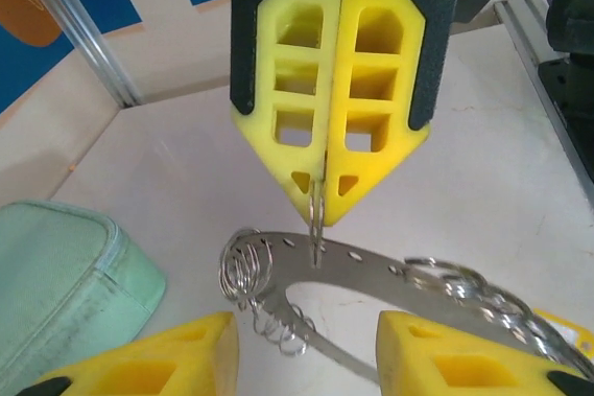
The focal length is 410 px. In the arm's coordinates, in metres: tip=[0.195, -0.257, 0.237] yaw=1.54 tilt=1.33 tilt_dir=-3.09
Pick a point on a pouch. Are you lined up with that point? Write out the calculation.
Pouch: at (40, 284)
Spot straight below the gripper: below the image
Offset right in the image: about -0.287 m
Offset up in the image: about 0.163 m
Image right, in the arm's axes = (cos(yaw), sin(yaw)) = (cos(1.54), sin(1.54)) = (0.031, 1.000)
Image up, in the arm's axes = (-sin(yaw), cos(yaw)) = (-1.000, 0.031)
Move = offset right * image right + offset up * image up = -0.287 * (0.031, 1.000) + 0.163 * (-1.000, 0.031) = (-0.172, -0.282) m
Goal = tip + move = (0.195, -0.257) + (-0.172, -0.282) = (0.023, -0.539) m
Length of the move = sqrt((-0.172)^2 + (-0.282)^2) = 0.330 m
Lined up (within 0.02 m)? 0.330 >= 0.02, so no
